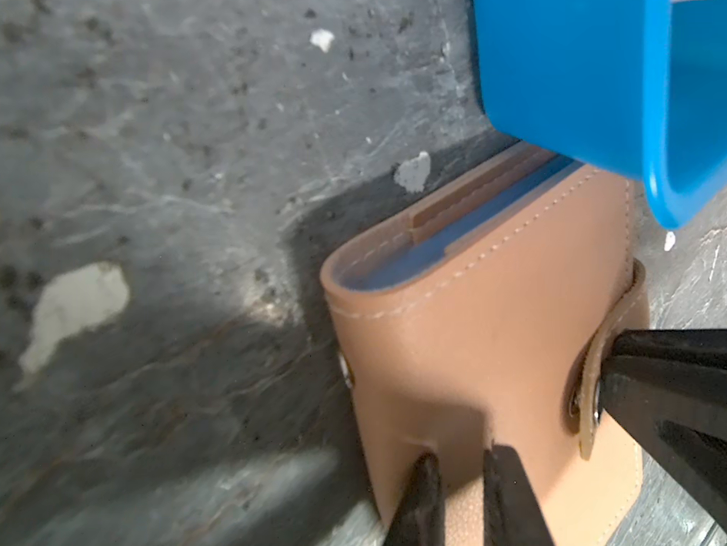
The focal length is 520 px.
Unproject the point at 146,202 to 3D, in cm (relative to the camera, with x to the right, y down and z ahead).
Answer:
(-2.6, -0.9, 7.0)

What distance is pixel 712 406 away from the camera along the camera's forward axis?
94 millimetres

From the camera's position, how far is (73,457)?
0.244ft

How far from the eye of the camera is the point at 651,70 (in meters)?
0.055

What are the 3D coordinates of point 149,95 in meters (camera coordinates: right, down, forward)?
(-0.025, -0.020, 0.066)

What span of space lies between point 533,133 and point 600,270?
0.041 meters

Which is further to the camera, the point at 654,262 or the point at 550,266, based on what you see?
the point at 654,262

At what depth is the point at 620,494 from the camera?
0.144 metres

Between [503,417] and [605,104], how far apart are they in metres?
0.059

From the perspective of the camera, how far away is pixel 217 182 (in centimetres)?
7.3

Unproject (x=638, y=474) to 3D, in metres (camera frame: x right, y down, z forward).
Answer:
(0.082, 0.056, 0.150)

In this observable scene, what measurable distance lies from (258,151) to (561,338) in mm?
69

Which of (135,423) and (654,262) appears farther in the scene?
(654,262)

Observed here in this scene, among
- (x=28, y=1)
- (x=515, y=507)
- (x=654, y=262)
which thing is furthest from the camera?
(x=654, y=262)

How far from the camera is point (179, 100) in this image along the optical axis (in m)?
0.068

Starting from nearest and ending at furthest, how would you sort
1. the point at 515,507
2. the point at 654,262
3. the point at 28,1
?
the point at 28,1, the point at 515,507, the point at 654,262

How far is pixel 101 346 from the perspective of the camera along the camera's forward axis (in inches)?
2.84

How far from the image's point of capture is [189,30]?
6.6 cm

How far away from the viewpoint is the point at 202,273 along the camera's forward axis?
0.076 metres

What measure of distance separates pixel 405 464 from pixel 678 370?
2.33 inches

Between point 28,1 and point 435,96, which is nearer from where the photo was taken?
point 28,1

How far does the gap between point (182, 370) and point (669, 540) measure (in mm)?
225
